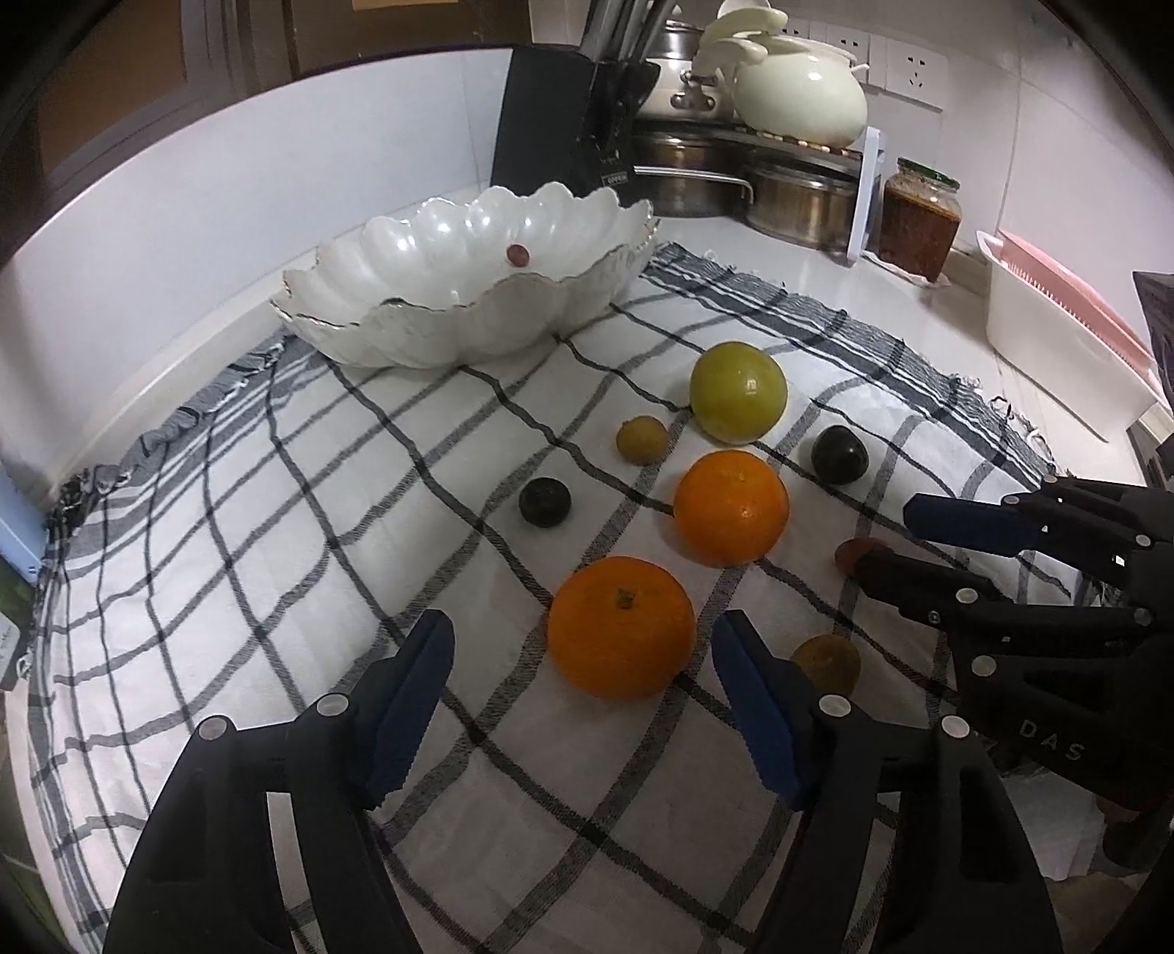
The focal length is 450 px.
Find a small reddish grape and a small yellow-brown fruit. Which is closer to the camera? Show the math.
Small reddish grape: at (517, 253), depth ≈ 35.0 cm
Small yellow-brown fruit: at (642, 439), depth ≈ 19.7 cm
Comparison: 19.7 < 35.0
Closer: small yellow-brown fruit
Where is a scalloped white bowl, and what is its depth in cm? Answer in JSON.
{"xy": [412, 323], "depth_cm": 19.9}
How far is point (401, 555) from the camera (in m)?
0.18
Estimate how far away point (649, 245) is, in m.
0.25
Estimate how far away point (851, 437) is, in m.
0.18
